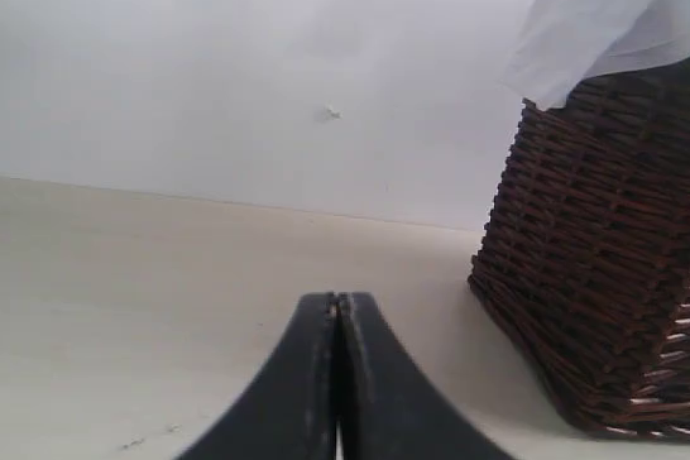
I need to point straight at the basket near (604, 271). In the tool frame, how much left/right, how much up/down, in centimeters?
You'd move 20 centimeters right and 16 centimeters down.

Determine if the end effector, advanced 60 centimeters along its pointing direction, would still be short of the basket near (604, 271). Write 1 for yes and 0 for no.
0

